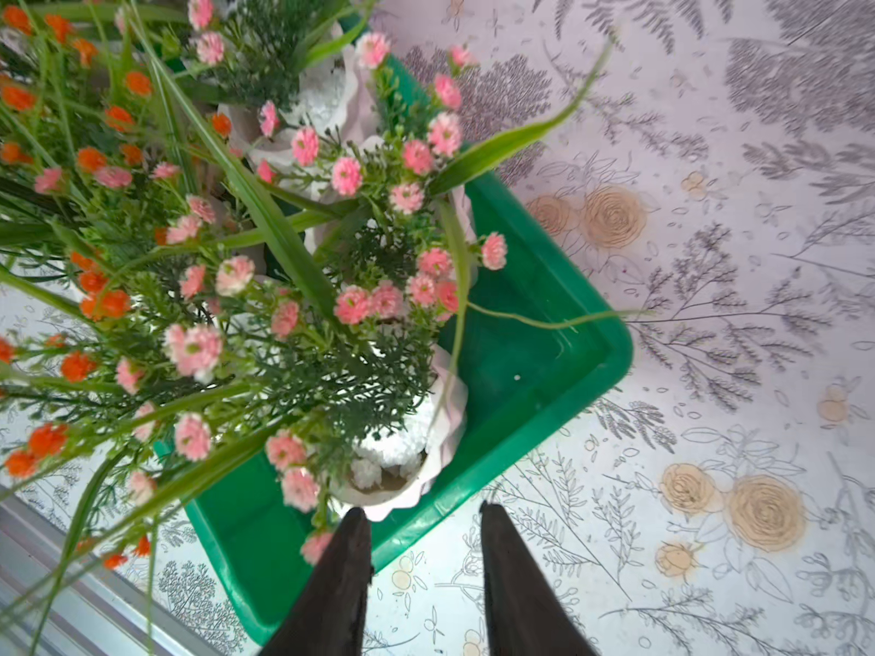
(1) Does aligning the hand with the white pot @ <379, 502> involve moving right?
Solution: no
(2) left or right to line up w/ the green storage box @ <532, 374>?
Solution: My answer: right.
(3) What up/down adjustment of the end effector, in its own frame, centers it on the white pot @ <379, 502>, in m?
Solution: The TCP, moving up or down in the gripper's own frame to center on the white pot @ <379, 502>, needs to go 0.063 metres down.
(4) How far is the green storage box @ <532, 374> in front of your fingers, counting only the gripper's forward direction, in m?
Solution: Roughly 0.138 metres.
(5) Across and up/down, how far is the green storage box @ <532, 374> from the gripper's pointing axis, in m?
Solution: The gripper should go 0.070 metres right and 0.048 metres down.
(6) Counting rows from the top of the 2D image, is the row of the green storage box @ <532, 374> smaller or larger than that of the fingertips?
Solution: The row number is smaller for the green storage box @ <532, 374>.
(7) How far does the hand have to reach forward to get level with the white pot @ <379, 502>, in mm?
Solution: 59 millimetres forward.
